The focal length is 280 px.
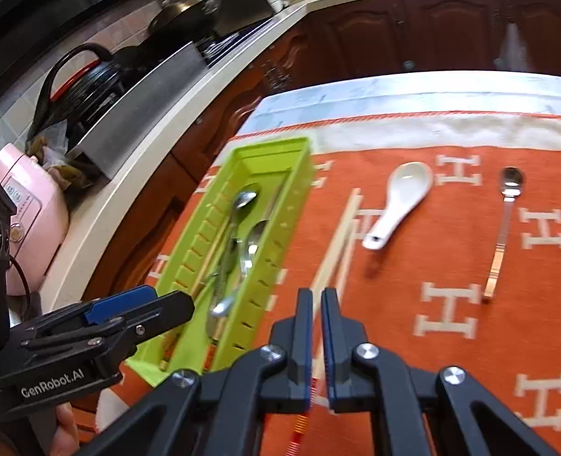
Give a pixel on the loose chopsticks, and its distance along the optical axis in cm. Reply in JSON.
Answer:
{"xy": [335, 246], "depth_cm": 25.9}

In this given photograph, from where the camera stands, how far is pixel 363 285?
0.742 ft

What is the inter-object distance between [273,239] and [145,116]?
0.39 metres

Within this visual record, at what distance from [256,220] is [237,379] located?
263mm

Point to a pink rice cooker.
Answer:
[31, 219]

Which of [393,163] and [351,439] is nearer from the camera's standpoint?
[351,439]

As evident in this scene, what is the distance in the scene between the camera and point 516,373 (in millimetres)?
125

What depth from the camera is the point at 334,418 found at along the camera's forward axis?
0.562ft

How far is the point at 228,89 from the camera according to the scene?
1.897 ft

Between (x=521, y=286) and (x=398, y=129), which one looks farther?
(x=398, y=129)

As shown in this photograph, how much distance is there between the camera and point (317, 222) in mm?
290

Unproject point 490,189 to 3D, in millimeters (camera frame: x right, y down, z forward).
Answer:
(200, -37, 214)

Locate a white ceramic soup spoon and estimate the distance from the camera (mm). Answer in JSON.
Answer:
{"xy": [400, 200], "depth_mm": 248}

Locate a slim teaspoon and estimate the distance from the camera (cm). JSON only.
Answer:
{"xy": [504, 228], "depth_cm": 18.7}

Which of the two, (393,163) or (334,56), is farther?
(334,56)

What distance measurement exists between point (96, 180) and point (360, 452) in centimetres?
58.3

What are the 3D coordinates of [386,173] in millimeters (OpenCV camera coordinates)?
(114, -60, 285)

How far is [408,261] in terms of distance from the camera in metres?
0.22

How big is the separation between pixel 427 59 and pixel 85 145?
108.4 centimetres

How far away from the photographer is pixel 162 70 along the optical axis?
471 mm

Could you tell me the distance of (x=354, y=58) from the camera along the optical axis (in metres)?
0.94

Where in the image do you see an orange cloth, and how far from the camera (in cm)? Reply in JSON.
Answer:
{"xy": [543, 320], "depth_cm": 13.2}
